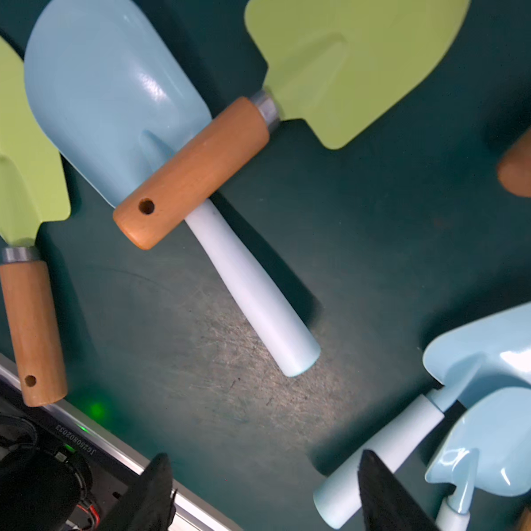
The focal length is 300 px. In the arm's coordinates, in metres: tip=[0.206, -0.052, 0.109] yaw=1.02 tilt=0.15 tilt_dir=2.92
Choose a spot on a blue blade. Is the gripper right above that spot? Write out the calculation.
Blue blade: at (102, 91)
Going straight down, the gripper lands at: (271, 336)
Error right in the picture: about -0.083 m
Error up in the picture: about 0.113 m
Picture right, in the arm's axes = (cos(yaw), sin(yaw)) = (cos(1.02), sin(1.02)) = (0.523, 0.852)
Picture up, in the arm's axes = (-sin(yaw), cos(yaw)) = (-0.852, 0.523)
Move = error right * picture right + error up * picture up = -0.083 * (0.523, 0.852) + 0.113 * (-0.852, 0.523) = (-0.140, -0.012) m
Target = tip + move = (0.206, -0.052) + (-0.140, -0.012) = (0.066, -0.064) m
Distance to move = sqrt((-0.140)^2 + (-0.012)^2) = 0.141 m
Lined up (within 0.02 m)? 0.141 >= 0.02, so no
